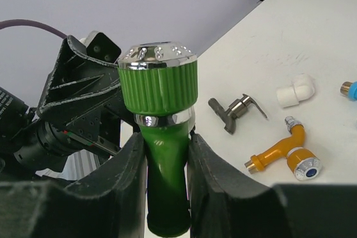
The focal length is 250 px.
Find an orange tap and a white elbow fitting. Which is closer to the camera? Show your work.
Orange tap: at (282, 152), depth ≈ 37.1 cm
White elbow fitting: at (297, 90), depth ≈ 41.3 cm
Compare the depths: 37.1 < 41.3
Closer to the camera: orange tap
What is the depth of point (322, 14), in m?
0.543
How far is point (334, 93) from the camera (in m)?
0.408
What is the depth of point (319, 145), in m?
0.369
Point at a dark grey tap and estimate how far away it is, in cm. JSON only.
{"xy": [237, 111], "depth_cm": 47.5}
